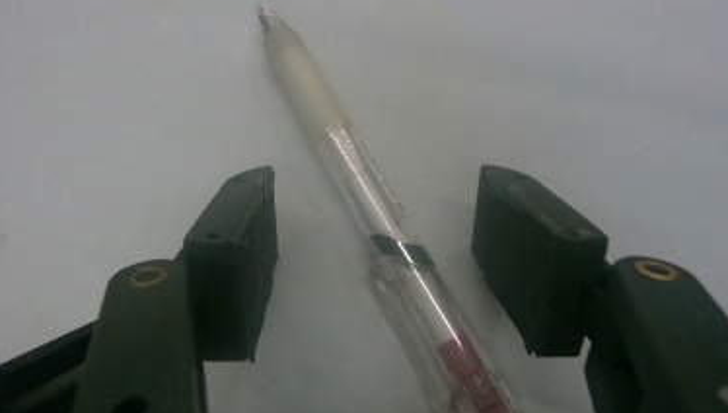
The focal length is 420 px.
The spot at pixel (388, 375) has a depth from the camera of 9.8 cm.
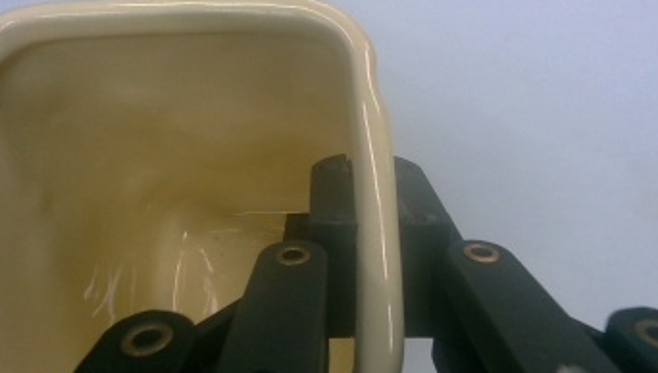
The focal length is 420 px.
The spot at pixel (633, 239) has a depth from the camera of 17.8 cm.
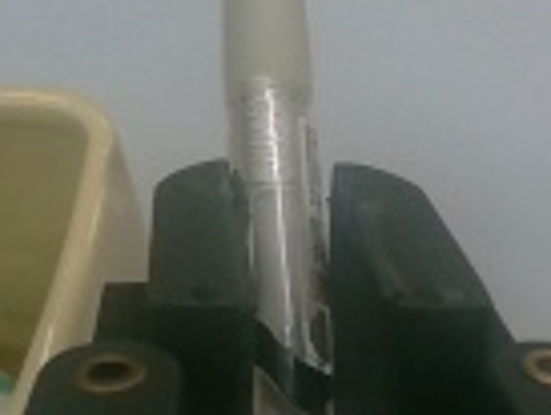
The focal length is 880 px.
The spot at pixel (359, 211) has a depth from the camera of 9.6 cm.
